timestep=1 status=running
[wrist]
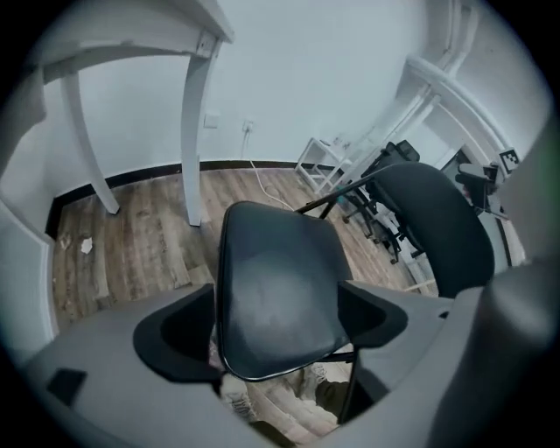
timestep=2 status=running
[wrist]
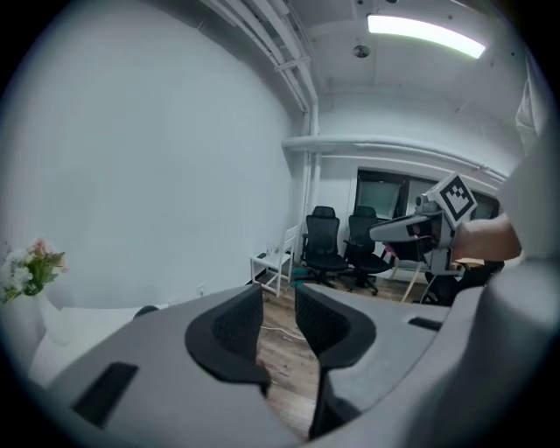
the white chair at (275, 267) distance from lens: 147.0 cm
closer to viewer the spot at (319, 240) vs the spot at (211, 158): the spot at (211, 158)
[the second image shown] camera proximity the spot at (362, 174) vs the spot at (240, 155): the spot at (240, 155)
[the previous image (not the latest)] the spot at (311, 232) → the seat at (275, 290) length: 20.8 cm
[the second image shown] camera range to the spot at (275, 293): 158.3 cm
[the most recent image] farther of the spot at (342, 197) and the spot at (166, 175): the spot at (342, 197)
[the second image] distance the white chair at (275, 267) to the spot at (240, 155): 127.3 cm
